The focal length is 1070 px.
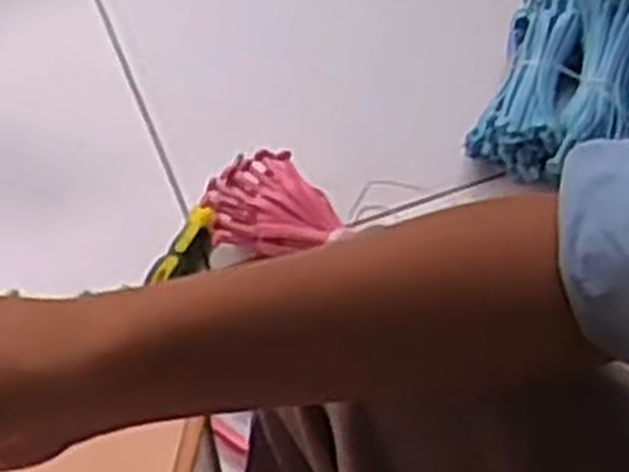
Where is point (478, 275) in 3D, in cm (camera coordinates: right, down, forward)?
(5.5, 1.3, 35.9)

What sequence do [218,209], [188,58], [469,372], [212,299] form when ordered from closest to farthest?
[212,299], [469,372], [218,209], [188,58]

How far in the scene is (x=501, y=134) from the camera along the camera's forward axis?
0.854m

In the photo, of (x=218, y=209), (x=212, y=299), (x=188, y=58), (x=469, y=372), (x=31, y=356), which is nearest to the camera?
(x=31, y=356)

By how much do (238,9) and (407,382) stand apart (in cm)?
82.1

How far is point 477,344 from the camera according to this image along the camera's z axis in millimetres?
354

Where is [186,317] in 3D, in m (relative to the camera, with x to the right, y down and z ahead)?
(-0.035, 0.022, 0.299)

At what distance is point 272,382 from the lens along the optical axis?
1.079 ft

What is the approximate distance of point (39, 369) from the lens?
0.896 feet

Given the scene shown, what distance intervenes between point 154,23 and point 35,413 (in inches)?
34.19

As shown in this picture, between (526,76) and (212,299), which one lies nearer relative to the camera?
(212,299)

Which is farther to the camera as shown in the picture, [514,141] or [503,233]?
[514,141]

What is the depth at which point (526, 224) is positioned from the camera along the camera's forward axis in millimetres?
378

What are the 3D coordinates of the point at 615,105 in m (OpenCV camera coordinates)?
(0.248, -0.108, 0.870)

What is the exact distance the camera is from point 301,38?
1165 mm

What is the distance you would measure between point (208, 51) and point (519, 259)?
0.821m

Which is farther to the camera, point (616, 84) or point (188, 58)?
point (188, 58)

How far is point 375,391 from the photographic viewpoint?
35.3cm

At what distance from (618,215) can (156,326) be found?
6.25 inches

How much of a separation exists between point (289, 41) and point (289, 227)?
39.1cm

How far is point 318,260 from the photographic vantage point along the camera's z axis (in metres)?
0.337

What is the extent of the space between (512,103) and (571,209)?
1.682 ft

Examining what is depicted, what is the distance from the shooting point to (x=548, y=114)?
85.5cm
